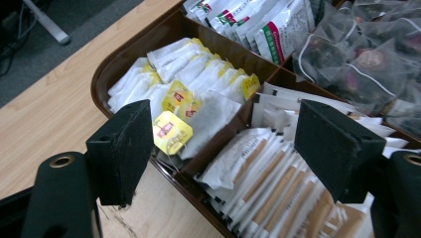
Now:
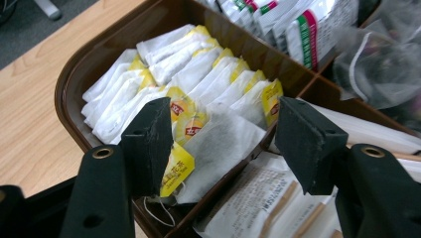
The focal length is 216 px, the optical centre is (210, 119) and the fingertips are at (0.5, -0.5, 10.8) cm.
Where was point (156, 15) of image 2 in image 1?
[161, 32]
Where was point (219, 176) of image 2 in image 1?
[210, 136]
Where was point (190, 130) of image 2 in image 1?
[189, 113]
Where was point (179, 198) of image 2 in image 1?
[182, 156]
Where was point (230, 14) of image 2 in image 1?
[217, 28]
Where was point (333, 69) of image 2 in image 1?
[292, 63]
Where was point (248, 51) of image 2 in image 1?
[232, 55]
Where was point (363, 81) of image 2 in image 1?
[310, 68]
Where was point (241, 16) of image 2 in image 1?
[224, 29]
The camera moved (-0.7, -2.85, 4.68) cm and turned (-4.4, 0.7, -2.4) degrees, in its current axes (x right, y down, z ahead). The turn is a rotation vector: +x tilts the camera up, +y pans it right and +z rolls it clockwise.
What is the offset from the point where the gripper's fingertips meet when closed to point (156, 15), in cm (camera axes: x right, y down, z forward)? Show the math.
Same point in image 1: (161, 32)
Lens distortion: small
Corrected for the turn = (161, 32) rotated by (4.4, -0.7, 2.4) degrees = (161, 10)
Disparity in x = 161 - 156 = 5 px, too small to triangulate
Estimated depth ~ 16.8 cm
Right of the camera = (x - centre x) * depth / focal length = (156 - 210) * 16.8 / 216 = -4.2 cm
Down from the camera = (y - centre y) * depth / focal length = (15 - 119) * 16.8 / 216 = -8.1 cm
Offset = (right, down, depth) - fingertips = (-4.2, -8.1, 16.8) - (0.5, -0.5, 10.8) = (-4.7, -7.6, 6.0) cm
If I closed now, would that point be between the fingertips? no
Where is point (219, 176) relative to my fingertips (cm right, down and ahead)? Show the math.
Same point in image 1: (210, 136)
Lens distortion: small
Corrected for the turn = (210, 136) rotated by (4.4, -0.7, 2.4) degrees = (207, 119)
Disparity in y = 119 - 176 = -57 px
Pixels from centre = 119 - 119 = 0 px
Depth = (focal length * move down - pixels from centre * move ahead) / disparity = (216 * (-2.85) - 0 * 4.68) / (-57) = (-615.6 - 0) / (-57) = -615.6 / (-57) = 10.8 cm
Right of the camera = (x - centre x) * depth / focal length = (219 - 210) * 10.8 / 216 = 0.5 cm
Down from the camera = (y - centre y) * depth / focal length = (176 - 119) * 10.8 / 216 = 2.9 cm
Offset = (right, down, depth) - fingertips = (0.5, 2.9, 10.8) - (0.5, -0.5, 10.8) = (0.0, 3.4, 0.0) cm
If I closed now, would that point be between the fingertips? no
